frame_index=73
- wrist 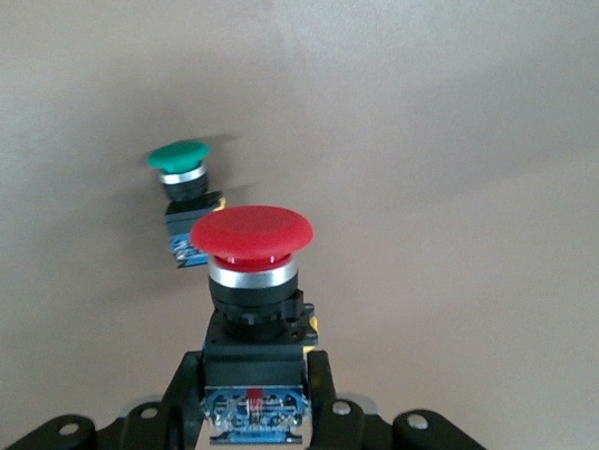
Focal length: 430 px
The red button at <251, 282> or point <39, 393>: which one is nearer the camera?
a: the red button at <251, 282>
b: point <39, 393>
a

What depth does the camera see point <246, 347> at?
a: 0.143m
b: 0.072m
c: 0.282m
a

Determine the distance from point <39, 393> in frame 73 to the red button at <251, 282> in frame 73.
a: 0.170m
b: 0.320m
b

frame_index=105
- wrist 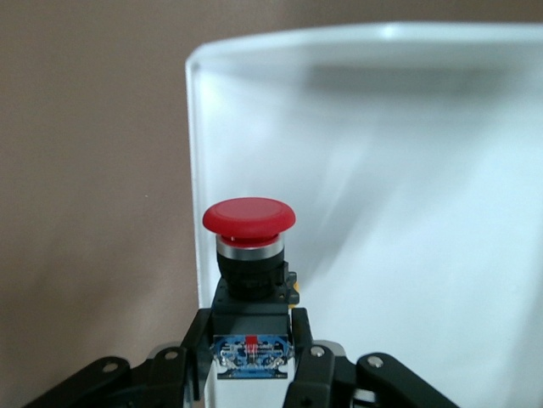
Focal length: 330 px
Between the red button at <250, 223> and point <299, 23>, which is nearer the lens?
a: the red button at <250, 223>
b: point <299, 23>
a

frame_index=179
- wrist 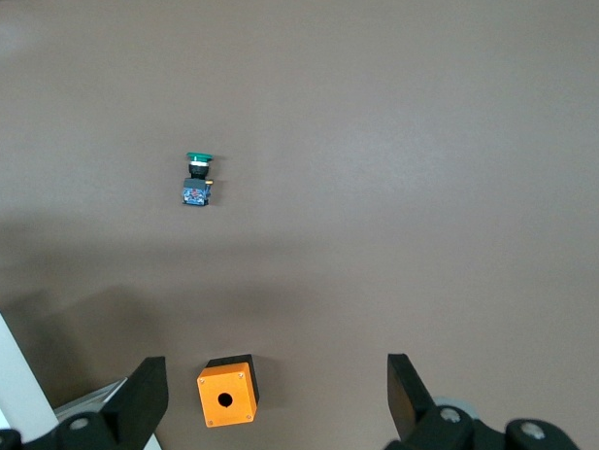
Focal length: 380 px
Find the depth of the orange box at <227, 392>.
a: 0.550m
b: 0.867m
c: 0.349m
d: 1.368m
a

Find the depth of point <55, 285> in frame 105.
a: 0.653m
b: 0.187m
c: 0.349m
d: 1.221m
c

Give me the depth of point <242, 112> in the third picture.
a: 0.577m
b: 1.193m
a

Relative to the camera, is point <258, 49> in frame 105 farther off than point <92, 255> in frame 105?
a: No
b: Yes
a

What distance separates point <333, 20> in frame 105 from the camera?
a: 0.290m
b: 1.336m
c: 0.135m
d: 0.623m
a

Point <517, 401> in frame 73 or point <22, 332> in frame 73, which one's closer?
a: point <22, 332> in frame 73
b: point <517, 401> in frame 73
a

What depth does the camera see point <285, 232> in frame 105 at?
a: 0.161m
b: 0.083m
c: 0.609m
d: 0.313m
d

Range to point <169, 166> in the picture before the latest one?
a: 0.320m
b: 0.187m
a

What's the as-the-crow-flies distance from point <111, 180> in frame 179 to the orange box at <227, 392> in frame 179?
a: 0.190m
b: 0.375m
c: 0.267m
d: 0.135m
b

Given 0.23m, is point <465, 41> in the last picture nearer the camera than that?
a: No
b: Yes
a

